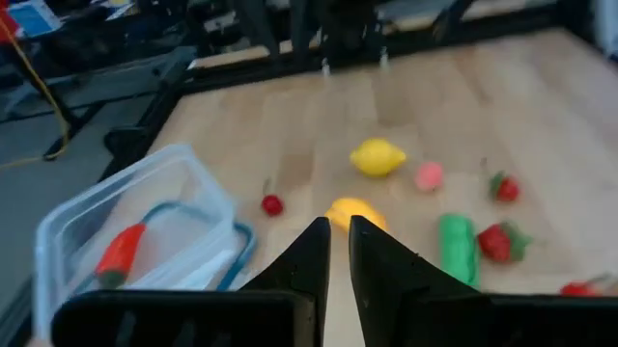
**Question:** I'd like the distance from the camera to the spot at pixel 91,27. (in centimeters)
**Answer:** The depth is 165.6 cm.

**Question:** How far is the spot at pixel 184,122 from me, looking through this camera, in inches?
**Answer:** Estimated at 22.2 in.

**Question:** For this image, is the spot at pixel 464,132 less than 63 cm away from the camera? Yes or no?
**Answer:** yes

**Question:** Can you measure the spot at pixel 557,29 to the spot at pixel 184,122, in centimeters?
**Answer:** 66.6 cm or so.

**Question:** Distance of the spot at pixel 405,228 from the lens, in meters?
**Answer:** It's 0.318 m away.

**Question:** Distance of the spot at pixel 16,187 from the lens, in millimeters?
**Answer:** Looks like 2146 mm.

